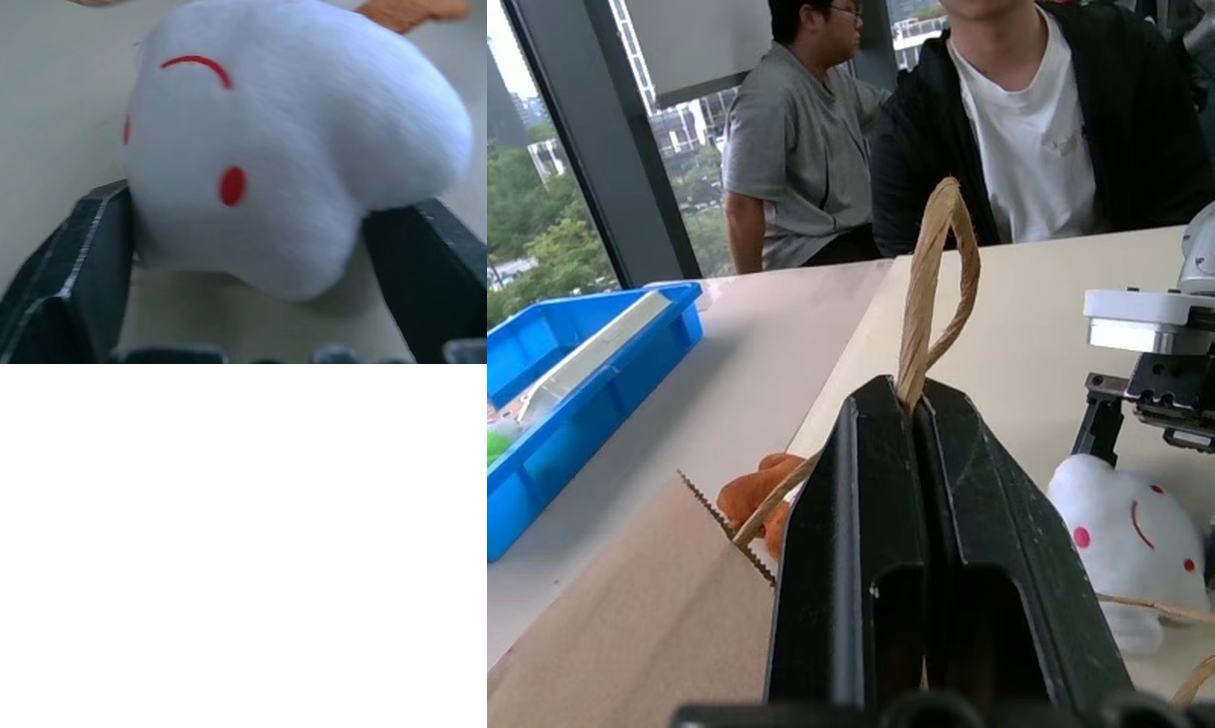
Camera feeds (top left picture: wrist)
the white toy @ <289, 127> width (real) ... 3 inches.
the white toy @ <289, 127> depth value ... 3 inches.
